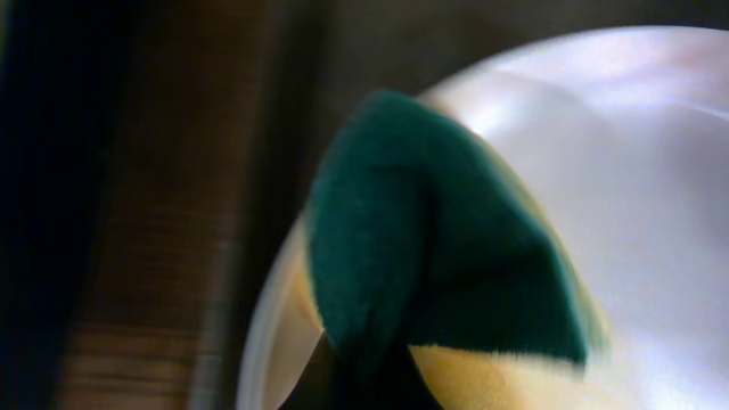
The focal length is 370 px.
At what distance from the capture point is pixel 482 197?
10.2cm

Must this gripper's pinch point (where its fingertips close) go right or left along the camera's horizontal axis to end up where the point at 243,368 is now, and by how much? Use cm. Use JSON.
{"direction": "left", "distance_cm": 3.5}

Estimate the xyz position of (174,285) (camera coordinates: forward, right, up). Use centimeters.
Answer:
(10.8, -5.6, -2.3)

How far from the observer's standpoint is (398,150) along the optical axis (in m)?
0.102

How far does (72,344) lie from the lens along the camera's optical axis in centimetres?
10.8

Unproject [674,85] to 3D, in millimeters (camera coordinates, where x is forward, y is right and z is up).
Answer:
(102, 86, 33)

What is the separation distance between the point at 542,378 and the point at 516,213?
48mm

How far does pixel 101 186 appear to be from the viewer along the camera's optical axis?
0.109 meters

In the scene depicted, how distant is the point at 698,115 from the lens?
4.03 inches

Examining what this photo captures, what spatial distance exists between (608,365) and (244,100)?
12.9 centimetres

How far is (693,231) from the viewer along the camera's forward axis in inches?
4.03

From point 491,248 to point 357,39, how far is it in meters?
0.072

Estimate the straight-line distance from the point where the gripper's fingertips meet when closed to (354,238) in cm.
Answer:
2.5

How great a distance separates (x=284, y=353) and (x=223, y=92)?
0.078 meters

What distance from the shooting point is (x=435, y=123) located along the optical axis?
0.334 feet

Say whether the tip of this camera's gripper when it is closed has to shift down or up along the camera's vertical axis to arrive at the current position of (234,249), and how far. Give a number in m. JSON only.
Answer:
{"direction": "up", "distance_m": 0.021}

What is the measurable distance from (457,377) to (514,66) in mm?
88

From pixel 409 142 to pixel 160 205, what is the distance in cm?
7.5

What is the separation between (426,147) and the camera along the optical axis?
0.102 meters

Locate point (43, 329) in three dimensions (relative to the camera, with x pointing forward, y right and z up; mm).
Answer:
(108, -95, -37)

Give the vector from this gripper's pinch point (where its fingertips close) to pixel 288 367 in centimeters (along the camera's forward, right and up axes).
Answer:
(1.0, -2.1, -1.2)

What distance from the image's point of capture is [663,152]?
0.103m
